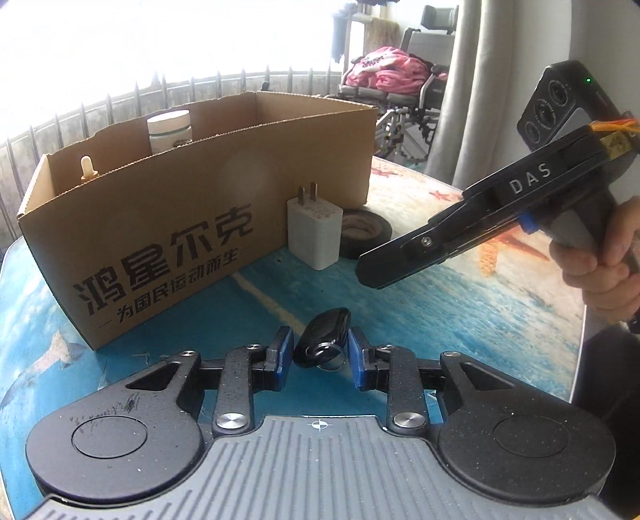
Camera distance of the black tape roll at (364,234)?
I'd estimate 250 millimetres.

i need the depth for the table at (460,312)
That's 199 millimetres.

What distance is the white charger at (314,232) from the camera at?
I'd estimate 213 millimetres.

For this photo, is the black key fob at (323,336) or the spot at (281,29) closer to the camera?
I'd say the black key fob at (323,336).

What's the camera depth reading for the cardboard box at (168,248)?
Its depth is about 167 millimetres.

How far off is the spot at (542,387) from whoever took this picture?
Looks like 145 millimetres.

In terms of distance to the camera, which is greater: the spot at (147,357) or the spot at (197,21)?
The spot at (197,21) is the more distant one.

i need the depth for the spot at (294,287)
215 millimetres from the camera.

